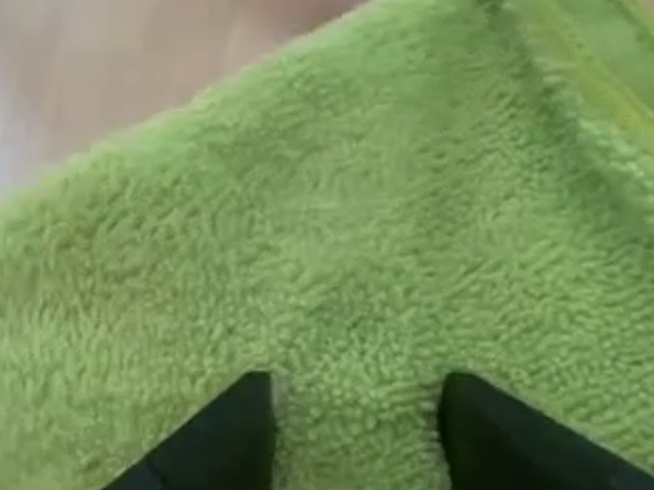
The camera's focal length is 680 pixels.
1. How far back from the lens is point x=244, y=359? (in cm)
It's about 11.6 centimetres away.
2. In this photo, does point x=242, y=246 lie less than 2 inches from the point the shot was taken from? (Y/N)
N
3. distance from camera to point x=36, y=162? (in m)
The depth is 0.159 metres.
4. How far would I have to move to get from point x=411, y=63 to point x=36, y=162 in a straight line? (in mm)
Around 89 millimetres.
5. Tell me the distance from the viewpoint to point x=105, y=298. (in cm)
It's 12.3 centimetres away.
